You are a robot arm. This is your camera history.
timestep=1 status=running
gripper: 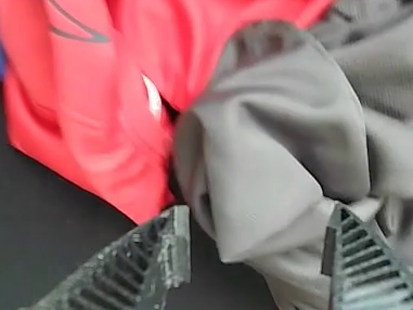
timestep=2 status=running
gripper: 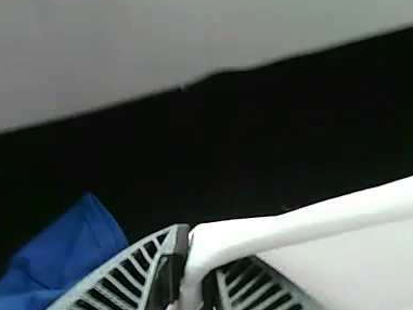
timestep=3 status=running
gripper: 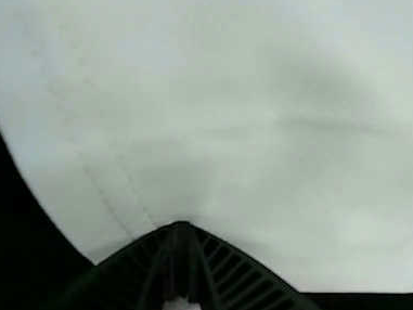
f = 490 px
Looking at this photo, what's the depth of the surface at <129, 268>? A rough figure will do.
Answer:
118 millimeters
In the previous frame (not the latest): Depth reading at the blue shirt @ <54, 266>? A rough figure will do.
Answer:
502 millimeters
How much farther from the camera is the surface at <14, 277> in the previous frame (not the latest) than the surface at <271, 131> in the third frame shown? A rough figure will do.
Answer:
363 millimeters
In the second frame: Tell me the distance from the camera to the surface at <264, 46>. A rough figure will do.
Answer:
521 millimeters
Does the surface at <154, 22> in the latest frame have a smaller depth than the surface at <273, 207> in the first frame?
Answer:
Yes
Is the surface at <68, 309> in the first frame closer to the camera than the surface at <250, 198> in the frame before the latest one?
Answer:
Yes
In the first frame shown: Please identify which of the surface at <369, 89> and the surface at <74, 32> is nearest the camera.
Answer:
The surface at <74, 32>
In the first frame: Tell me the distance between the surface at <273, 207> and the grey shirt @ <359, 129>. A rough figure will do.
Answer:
53 millimeters
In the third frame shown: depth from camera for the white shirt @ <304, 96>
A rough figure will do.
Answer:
138 millimeters
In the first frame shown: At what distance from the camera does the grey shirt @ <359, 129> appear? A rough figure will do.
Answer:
220 millimeters
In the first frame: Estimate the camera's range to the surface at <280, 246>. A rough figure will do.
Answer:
221 millimeters
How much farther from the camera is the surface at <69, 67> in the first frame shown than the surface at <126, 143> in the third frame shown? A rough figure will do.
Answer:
62 millimeters
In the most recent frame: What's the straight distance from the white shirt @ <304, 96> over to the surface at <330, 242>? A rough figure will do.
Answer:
48 millimeters
